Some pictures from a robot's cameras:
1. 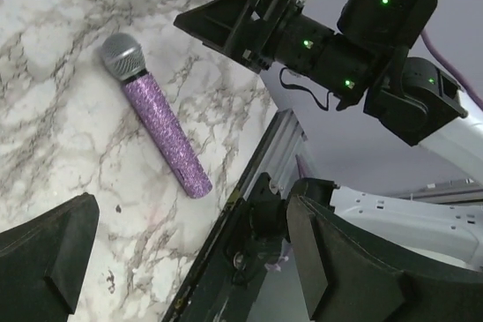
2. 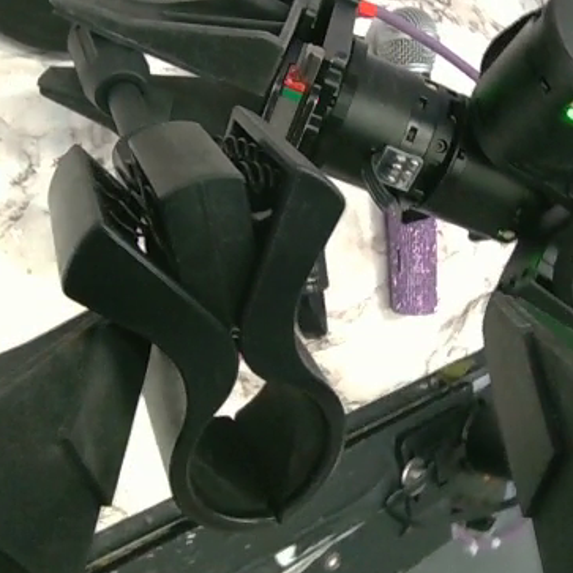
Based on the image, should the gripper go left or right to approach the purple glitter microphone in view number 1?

left

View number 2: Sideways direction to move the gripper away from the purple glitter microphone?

left

